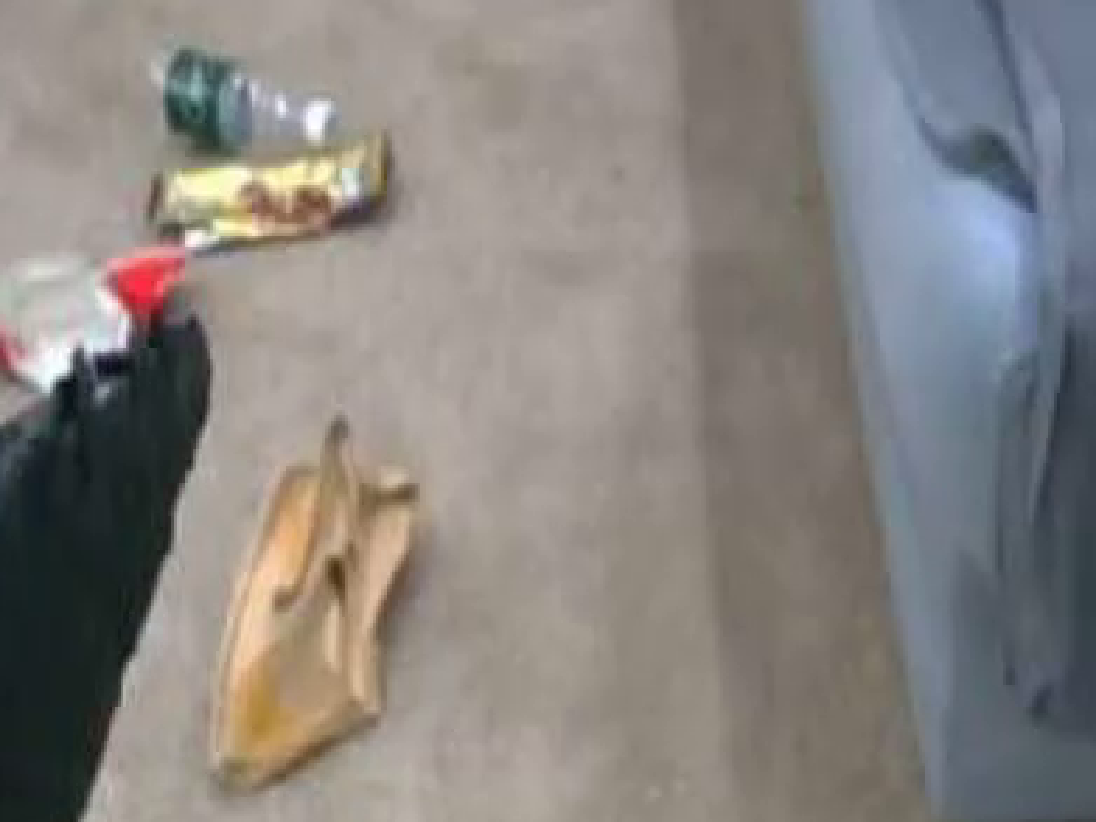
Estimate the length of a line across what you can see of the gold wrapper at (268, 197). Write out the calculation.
True span: about 20.0 cm
Opposite edges: (153, 218), (388, 177)
Span in pixels = sqrt((388 - 153)^2 + (218 - 177)^2) = 239 px
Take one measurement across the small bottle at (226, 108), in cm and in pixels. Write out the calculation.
True span: about 15.7 cm
Opposite edges: (156, 79), (324, 148)
Span in pixels = sqrt((324 - 156)^2 + (148 - 79)^2) = 182 px
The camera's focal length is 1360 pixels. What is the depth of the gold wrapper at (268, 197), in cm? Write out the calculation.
Distance from the camera = focal length * true span / span in pixels = 1360 * 20.0 / 239 = 113.8 cm
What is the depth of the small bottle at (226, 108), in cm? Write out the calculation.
Distance from the camera = focal length * true span / span in pixels = 1360 * 15.7 / 182 = 117.3 cm
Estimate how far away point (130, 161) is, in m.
1.238
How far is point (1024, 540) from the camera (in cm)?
54.4
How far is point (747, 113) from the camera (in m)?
1.233
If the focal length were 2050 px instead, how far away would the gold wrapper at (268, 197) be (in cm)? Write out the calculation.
Distance from the camera = focal length * true span / span in pixels = 2050 * 20.0 / 239 = 171.5 cm
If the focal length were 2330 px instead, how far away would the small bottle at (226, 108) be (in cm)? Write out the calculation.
Distance from the camera = focal length * true span / span in pixels = 2330 * 15.7 / 182 = 201.0 cm
